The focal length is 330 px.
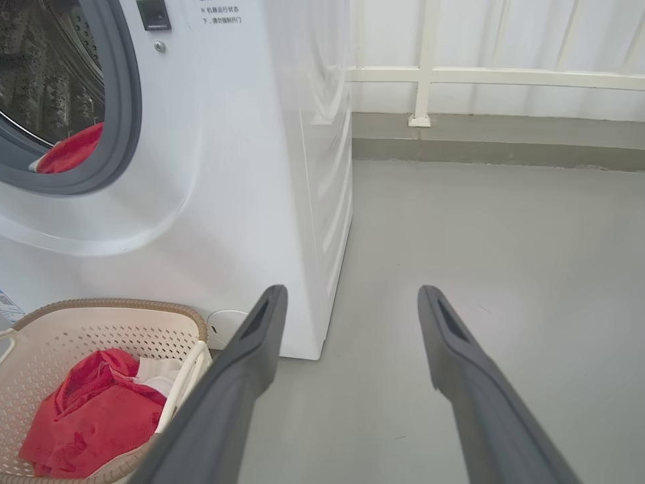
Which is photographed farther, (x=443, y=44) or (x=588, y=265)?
(x=443, y=44)

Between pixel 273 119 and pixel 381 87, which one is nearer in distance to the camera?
pixel 273 119

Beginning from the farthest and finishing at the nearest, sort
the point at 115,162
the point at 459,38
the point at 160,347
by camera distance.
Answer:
the point at 459,38
the point at 160,347
the point at 115,162

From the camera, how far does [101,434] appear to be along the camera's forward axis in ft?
1.230

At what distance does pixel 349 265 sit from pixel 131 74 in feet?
1.662

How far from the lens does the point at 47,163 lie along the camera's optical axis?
1.280ft

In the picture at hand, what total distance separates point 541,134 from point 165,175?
112.6 centimetres

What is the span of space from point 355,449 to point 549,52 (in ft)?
4.005

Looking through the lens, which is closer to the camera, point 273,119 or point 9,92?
point 273,119

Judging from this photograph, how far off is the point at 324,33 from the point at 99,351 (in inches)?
20.78

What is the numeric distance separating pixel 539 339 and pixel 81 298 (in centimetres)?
73.8

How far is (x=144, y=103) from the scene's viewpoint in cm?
31.5

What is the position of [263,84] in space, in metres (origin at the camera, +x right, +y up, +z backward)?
(-0.045, 0.121, -0.266)

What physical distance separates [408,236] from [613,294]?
0.422m

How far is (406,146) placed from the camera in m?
1.062

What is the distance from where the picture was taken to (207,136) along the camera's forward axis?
11.89 inches

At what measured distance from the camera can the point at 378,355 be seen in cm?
53.5

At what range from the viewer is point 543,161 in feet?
3.255

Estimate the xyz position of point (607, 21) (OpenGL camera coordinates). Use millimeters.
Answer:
(818, 637, -916)

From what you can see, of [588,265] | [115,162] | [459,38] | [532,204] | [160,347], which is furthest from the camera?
[459,38]

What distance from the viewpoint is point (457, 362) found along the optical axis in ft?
0.247

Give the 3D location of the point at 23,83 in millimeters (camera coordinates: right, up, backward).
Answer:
(-498, 263, -575)

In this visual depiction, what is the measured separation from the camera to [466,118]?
1.168 m
